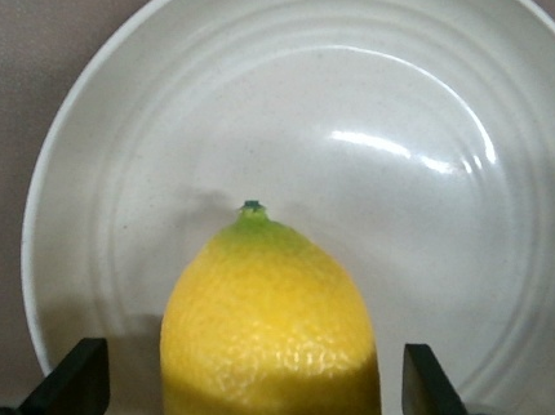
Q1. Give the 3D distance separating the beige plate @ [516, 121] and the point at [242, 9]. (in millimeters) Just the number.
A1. 101

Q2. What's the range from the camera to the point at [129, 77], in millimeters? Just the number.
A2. 143

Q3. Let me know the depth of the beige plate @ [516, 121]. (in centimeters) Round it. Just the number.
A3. 17

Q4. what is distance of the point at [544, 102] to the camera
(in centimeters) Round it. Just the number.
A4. 16

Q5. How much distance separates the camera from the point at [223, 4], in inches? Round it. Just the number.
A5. 6

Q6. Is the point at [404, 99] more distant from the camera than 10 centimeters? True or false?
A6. true

